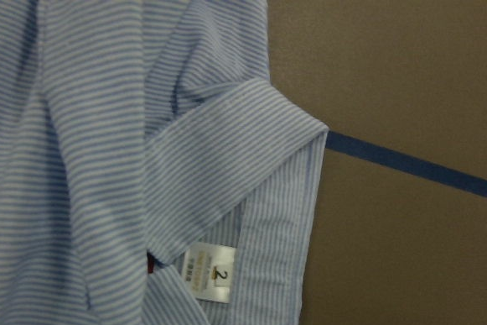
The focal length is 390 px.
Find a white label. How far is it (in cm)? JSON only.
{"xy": [208, 264], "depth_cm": 18.0}
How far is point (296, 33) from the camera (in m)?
0.206
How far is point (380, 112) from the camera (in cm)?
21.3
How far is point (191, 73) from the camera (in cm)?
18.4
